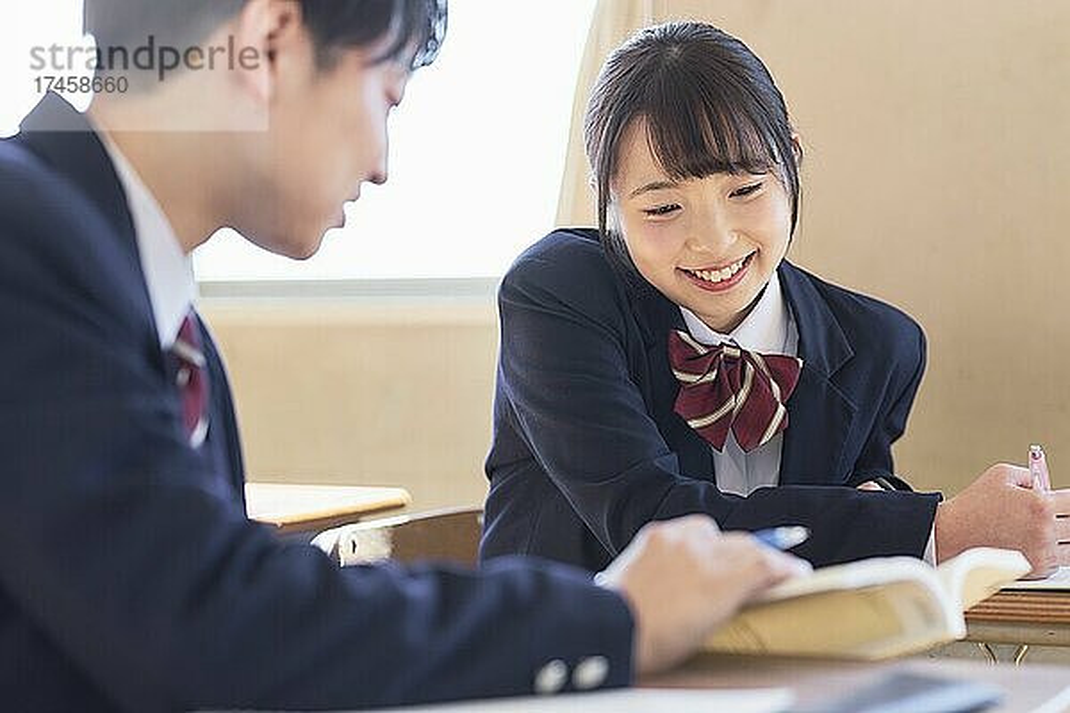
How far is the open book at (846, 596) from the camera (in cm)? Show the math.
Opposite edges: (704, 651), (1029, 566)
Physical span ≈ 17.9 cm
Span in the image = √((1029 − 704)² + (651 − 566)²) = 336 px
Focal length ≈ 2710 px
Distance = focal length × physical span / span in the image = 2710 × 17.9 / 336 = 144.4 cm
